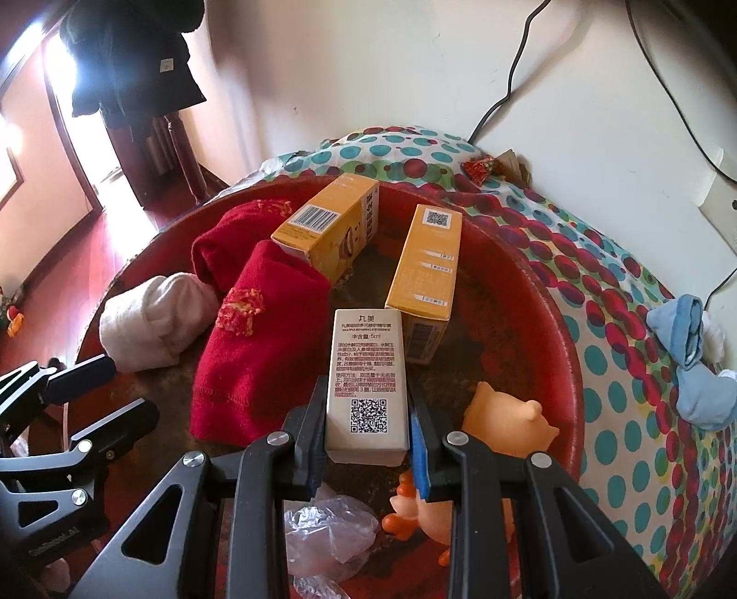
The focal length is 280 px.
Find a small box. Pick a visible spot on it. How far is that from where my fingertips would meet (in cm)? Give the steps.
Where the fingertips would meet: pixel (370, 390), depth ≈ 12.9 cm
Small box: pixel (367, 425), depth ≈ 9.1 cm
Ahead = object depth - fingertip depth = 9.1 - 12.9 = -3.8 cm
Right of the fingertips ≈ -0.1 cm
Down from the fingertips ≈ 0.2 cm
Straight-line distance = √(ahead² + right² + down²) = √((-3.8)² + (-0.1)² + 0.2²) = 3.8 cm
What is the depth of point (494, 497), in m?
0.052
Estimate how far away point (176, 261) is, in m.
0.200
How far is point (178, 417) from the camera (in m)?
0.140
